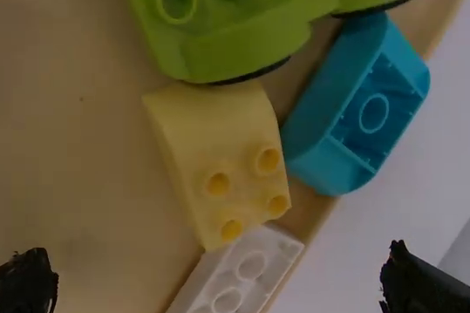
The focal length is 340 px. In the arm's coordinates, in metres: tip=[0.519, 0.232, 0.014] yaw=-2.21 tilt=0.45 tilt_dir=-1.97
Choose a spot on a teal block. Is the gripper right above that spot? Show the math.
Teal block: at (329, 108)
Spot straight below the gripper: (201, 249)
Gap right in the image ~ 0.043 m
Gap up in the image ~ 0.039 m
Image right, in the arm's axes = (cos(yaw), sin(yaw)) = (cos(-2.21), sin(-2.21)) = (-0.597, -0.803)
Image up, in the arm's axes = (-sin(yaw), cos(yaw)) = (0.803, -0.597)
Move = gap right * image right + gap up * image up = 0.043 * (-0.597, -0.803) + 0.039 * (0.803, -0.597) = (0.006, -0.058) m
Target = tip + move = (0.519, 0.232) + (0.006, -0.058) = (0.525, 0.174) m
Distance to move = sqrt(0.006**2 + (-0.058)**2) = 0.058 m
Lined up (within 0.02 m)? 0.058 >= 0.02, so no
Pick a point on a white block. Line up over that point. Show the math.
White block: at (224, 283)
Spot straight below the gripper: (201, 249)
Gap right in the image ~ 0.011 m
Gap up in the image ~ -0.024 m
Image right, in the arm's axes = (cos(yaw), sin(yaw)) = (cos(-2.21), sin(-2.21)) = (-0.597, -0.803)
Image up, in the arm's axes = (-sin(yaw), cos(yaw)) = (0.803, -0.597)
Move = gap right * image right + gap up * image up = 0.011 * (-0.597, -0.803) + (-0.024) * (0.803, -0.597) = (-0.026, 0.005) m
Target = tip + move = (0.519, 0.232) + (-0.026, 0.005) = (0.493, 0.237) m
Distance to move = sqrt((-0.026)**2 + 0.005**2) = 0.026 m
Already lined up (within 0.02 m)? 0.026 >= 0.02, so no
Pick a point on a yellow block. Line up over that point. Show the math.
Yellow block: at (190, 139)
Spot straight below the gripper: (201, 249)
Gap right in the image ~ -0.003 m
Gap up in the image ~ 0.035 m
Image right, in the arm's axes = (cos(yaw), sin(yaw)) = (cos(-2.21), sin(-2.21)) = (-0.597, -0.803)
Image up, in the arm's axes = (-sin(yaw), cos(yaw)) = (0.803, -0.597)
Move = gap right * image right + gap up * image up = -0.003 * (-0.597, -0.803) + 0.035 * (0.803, -0.597) = (0.030, -0.018) m
Target = tip + move = (0.519, 0.232) + (0.030, -0.018) = (0.549, 0.214) m
Distance to move = sqrt(0.030**2 + (-0.018)**2) = 0.035 m
Already lined up (within 0.02 m)? 0.035 >= 0.02, so no
